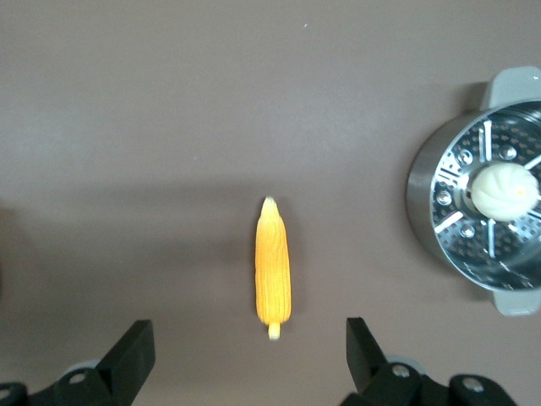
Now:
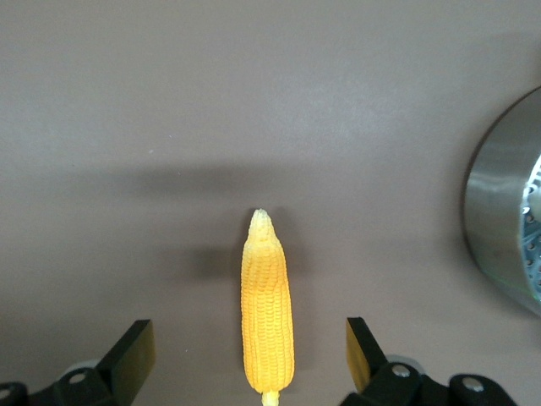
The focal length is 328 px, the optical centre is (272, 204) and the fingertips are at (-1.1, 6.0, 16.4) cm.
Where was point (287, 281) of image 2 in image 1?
[287, 246]
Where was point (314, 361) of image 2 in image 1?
[305, 307]
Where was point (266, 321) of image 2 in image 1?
[272, 272]
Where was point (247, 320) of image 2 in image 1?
[259, 272]
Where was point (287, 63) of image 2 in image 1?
[287, 100]
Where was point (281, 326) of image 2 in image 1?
[282, 276]
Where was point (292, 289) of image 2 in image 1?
[290, 252]
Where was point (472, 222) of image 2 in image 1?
[410, 207]
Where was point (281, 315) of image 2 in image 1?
[282, 269]
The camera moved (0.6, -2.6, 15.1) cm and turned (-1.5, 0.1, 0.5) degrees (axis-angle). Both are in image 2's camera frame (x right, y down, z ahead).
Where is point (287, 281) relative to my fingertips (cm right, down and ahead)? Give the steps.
In image 1: (287, 246)
Lens distortion: small
Corrected for the turn = (287, 246) rotated by (1.5, -0.1, -0.5) degrees = (287, 237)
Parallax in y = 237 - 281 = -44 px
Pixels from centre = 237 - 204 = 33 px
Depth = (focal length · move down - pixels from centre · move ahead) / parallax = (328 · (-2.6) - 33 · 15.1) / (-44) = (-852.8 - 498.3) / (-44) = -1351.1 / (-44) = 30.7 cm
Right of the camera = (x - centre x) · depth / focal length = (287 - 272) · 30.7 / 328 = 1.4 cm
Down from the camera = (y - centre y) · depth / focal length = (281 - 204) · 30.7 / 328 = 7.2 cm
From the fingertips = (right, down, depth) - fingertips = (1.4, 7.2, 30.7) - (-1.1, 6.0, 16.4) = (2.5, 1.2, 14.3) cm
Would closing now pinch that exact spot? no
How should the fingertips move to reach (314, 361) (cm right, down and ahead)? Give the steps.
In image 1: (305, 307)
Lens distortion: small
Corrected for the turn = (305, 307) rotated by (1.5, -0.1, -0.5) degrees = (305, 297)
Parallax in y = 297 - 361 = -64 px
Pixels from centre = 297 - 204 = 93 px
Depth = (focal length · move down - pixels from centre · move ahead) / parallax = (328 · (-2.6) - 93 · 15.1) / (-64) = (-852.8 - 1404.3) / (-64) = -2257.1 / (-64) = 35.3 cm
Right of the camera ≈ 4.6 cm
Down from the camera ≈ 17.0 cm
From the fingertips = (right, down, depth) - fingertips = (4.6, 17.0, 35.3) - (-1.1, 6.0, 16.4) = (5.7, 11.0, 18.9) cm
Would closing now pinch that exact spot? no
